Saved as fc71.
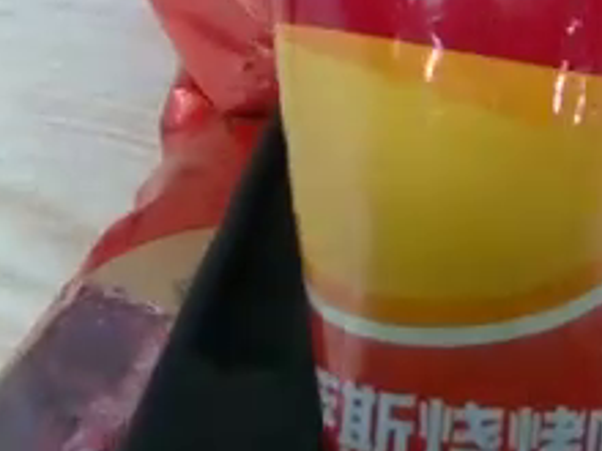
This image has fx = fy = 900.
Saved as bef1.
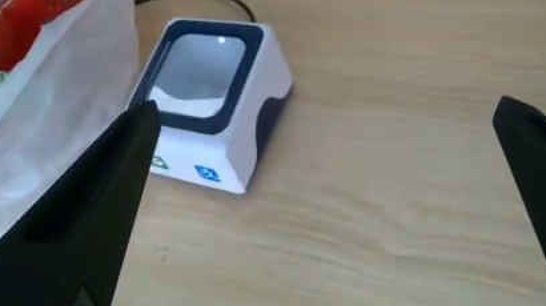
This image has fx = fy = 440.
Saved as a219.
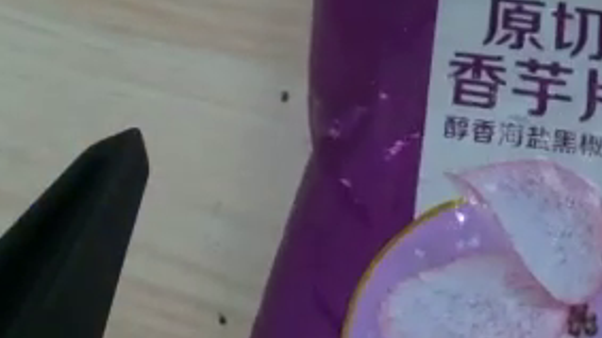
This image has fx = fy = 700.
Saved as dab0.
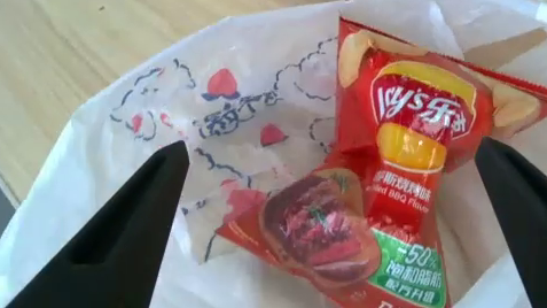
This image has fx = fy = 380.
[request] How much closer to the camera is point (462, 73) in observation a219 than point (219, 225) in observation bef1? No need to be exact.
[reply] 11 cm
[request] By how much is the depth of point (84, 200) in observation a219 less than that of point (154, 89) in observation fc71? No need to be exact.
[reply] 8 cm
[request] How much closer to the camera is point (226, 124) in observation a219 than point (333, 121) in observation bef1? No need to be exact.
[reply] 7 cm
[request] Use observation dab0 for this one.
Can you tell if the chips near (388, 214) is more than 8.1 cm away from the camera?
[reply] yes
